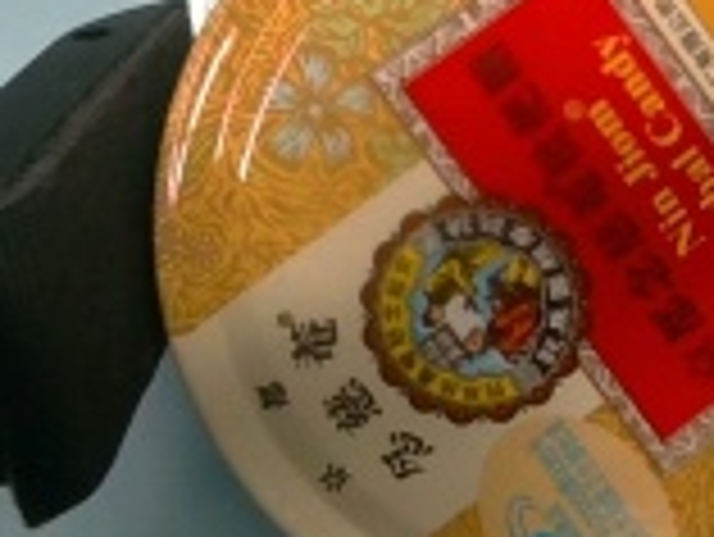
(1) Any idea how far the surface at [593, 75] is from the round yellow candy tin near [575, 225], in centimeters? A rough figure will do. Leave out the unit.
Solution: 1
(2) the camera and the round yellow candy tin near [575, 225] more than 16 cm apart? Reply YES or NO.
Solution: NO
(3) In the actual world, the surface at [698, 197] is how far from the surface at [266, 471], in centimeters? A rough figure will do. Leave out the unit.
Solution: 4
